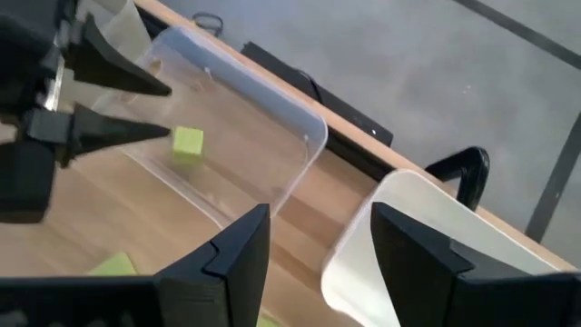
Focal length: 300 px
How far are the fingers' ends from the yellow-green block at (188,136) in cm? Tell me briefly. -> Something like 25.8 centimetres.
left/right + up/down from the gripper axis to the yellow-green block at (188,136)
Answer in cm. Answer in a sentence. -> Go 13.1 centimetres to the left and 3.1 centimetres down.
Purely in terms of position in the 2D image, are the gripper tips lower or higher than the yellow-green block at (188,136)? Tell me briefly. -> In the 2D image, the gripper tips appear lower than the yellow-green block at (188,136).
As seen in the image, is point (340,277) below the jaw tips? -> Yes.
